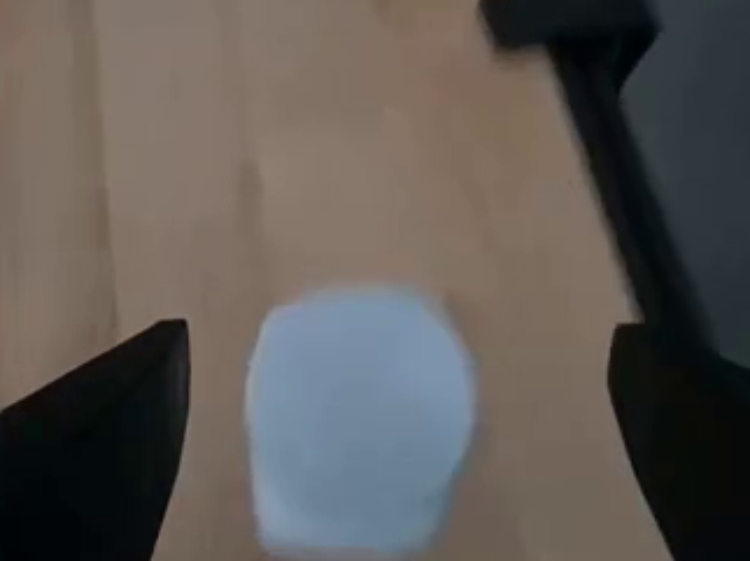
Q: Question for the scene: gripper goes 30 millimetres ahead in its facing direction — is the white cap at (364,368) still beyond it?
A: Nope.
